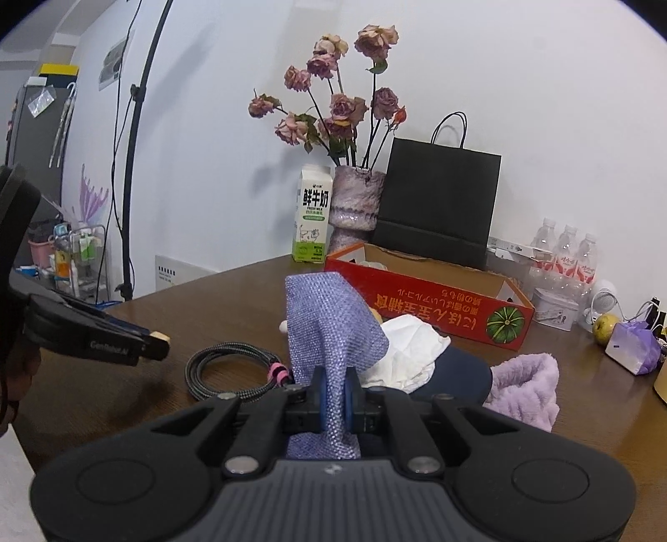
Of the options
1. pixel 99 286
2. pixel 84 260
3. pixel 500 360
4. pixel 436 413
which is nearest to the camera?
pixel 436 413

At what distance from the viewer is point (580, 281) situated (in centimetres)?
57.0

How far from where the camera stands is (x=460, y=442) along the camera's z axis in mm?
64

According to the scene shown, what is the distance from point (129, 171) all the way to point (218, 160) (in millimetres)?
369

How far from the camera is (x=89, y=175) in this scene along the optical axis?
1409 mm

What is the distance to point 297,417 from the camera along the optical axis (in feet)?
0.292

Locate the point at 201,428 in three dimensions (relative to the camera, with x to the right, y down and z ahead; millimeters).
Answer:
(-33, 31, 67)

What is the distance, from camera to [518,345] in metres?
0.405

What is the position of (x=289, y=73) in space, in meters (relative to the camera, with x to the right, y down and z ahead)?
(-0.106, -0.536, 0.580)

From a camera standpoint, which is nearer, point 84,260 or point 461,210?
point 461,210

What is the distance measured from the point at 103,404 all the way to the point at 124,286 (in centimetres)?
71.4

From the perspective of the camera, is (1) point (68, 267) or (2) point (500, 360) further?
(1) point (68, 267)

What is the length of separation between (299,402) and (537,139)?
2.700 feet

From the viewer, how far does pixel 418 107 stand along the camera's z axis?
67.2 centimetres

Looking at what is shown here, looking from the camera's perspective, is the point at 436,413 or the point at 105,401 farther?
the point at 105,401

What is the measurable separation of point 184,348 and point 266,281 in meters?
0.269

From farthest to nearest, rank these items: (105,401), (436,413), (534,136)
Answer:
1. (534,136)
2. (105,401)
3. (436,413)

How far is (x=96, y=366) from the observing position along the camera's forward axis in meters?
0.236

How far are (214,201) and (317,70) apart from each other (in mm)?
652

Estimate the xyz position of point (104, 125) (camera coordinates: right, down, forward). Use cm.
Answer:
(-137.0, -104.9, 124.3)

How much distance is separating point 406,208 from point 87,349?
65.1 cm

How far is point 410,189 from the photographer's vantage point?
2.111ft

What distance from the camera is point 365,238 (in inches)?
29.11
